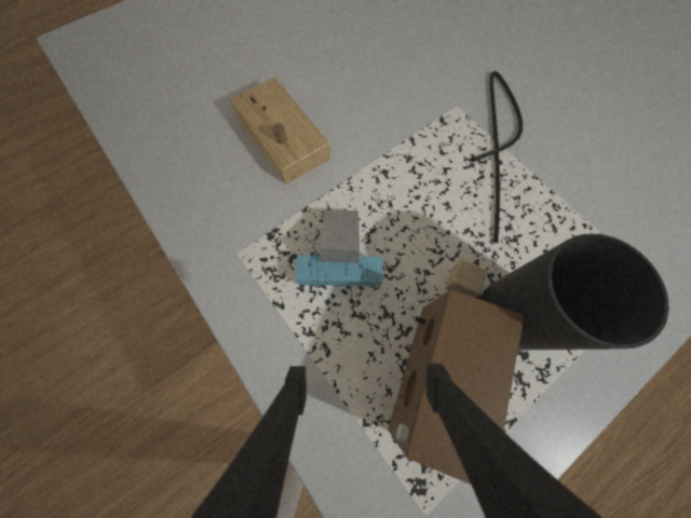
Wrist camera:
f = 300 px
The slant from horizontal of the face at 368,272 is 0 deg.
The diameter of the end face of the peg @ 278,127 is 1.6 cm.
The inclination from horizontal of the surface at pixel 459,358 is 0 deg.
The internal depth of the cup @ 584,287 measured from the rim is 14.3 cm.
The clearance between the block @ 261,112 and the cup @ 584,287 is 29.0 cm.
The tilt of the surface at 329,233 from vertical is 64 deg.
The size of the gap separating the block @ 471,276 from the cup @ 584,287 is 1.2 cm.
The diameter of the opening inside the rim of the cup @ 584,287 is 9.3 cm.
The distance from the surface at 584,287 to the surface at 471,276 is 11.4 cm.
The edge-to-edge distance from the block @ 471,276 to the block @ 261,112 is 24.1 cm.
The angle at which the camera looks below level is 71 deg.
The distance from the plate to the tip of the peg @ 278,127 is 2.4 cm.
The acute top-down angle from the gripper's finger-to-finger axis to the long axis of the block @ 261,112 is 56 deg.
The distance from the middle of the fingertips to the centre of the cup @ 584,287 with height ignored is 22.1 cm.
